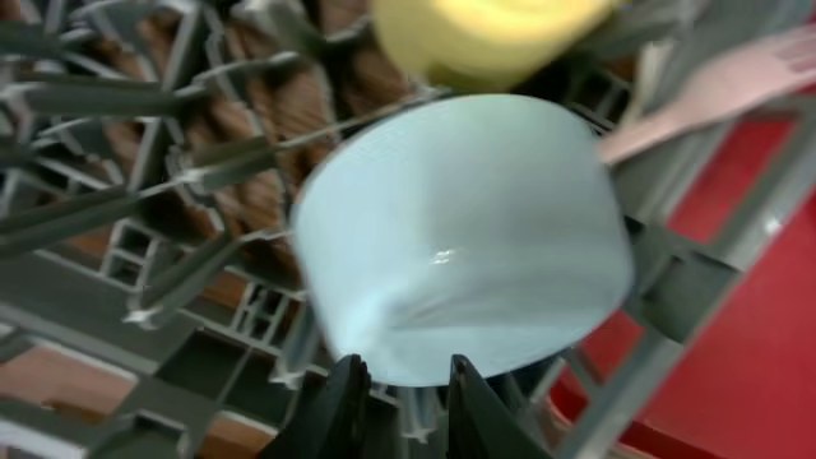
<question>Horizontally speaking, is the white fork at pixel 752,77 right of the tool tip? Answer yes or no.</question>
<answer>Yes.</answer>
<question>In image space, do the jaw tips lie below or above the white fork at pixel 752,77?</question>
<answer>Below.</answer>
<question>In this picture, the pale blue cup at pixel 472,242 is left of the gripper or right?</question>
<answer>Right.</answer>
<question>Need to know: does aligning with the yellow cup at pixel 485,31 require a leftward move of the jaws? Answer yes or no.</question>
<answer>No.</answer>
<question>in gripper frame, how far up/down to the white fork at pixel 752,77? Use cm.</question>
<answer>6 cm up.</answer>
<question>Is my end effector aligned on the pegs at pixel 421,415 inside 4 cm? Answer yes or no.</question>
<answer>No.</answer>
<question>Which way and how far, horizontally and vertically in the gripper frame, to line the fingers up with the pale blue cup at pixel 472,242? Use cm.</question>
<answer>2 cm to the right, 2 cm up.</answer>
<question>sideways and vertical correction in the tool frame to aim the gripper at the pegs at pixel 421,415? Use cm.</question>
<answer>1 cm to the right, 5 cm down.</answer>
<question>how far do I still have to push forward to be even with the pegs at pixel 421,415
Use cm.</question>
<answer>Approximately 4 cm.</answer>
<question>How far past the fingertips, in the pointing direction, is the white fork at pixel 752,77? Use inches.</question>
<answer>Approximately 3 in.</answer>
